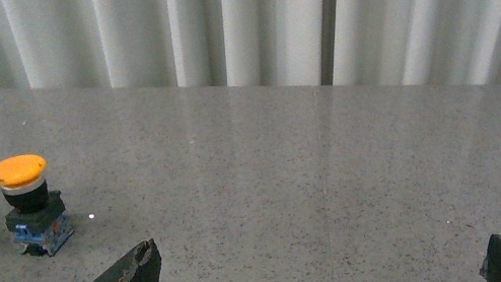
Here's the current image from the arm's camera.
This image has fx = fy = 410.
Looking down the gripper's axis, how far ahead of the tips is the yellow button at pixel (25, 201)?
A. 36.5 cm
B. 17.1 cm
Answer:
B
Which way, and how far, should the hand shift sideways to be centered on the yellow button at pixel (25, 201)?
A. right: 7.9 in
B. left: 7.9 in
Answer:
B
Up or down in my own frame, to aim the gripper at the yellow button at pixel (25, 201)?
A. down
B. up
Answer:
A
